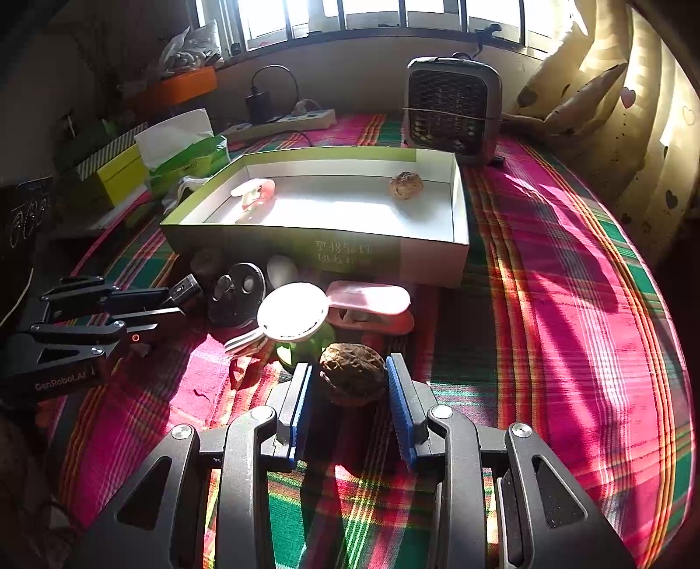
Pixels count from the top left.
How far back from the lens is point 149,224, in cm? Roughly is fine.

It's roughly 28 cm from the lens.

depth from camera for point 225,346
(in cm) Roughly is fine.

The camera is 14 cm from point 225,346.

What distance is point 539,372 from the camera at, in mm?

It's roughly 115 mm from the lens.

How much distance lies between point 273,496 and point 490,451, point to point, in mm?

It comes to 93 mm.

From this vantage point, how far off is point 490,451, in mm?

The camera is 62 mm from point 490,451.

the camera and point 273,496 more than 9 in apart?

no

